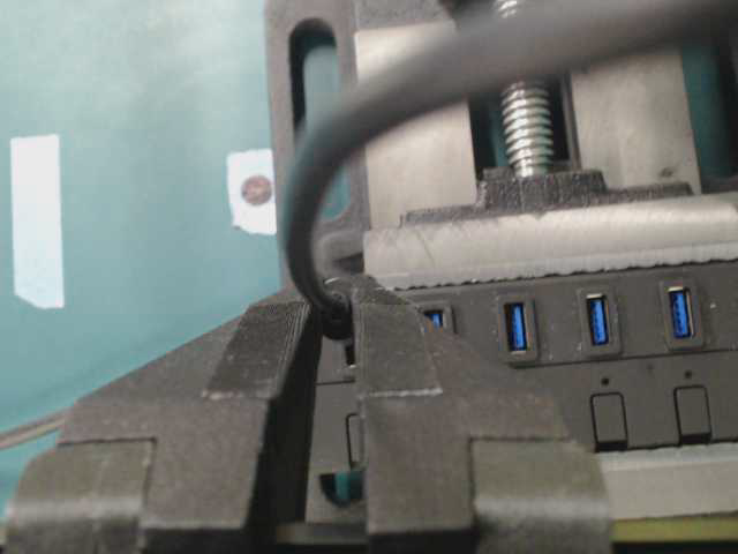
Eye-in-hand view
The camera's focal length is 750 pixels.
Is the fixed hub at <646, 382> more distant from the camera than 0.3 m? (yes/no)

No

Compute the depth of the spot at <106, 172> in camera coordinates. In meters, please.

About 0.263 m

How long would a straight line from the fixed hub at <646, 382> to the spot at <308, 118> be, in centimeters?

About 14.2 cm

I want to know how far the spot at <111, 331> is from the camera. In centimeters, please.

About 25.7 cm

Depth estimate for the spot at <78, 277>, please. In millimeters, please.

About 260 mm

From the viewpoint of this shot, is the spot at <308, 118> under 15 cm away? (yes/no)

No

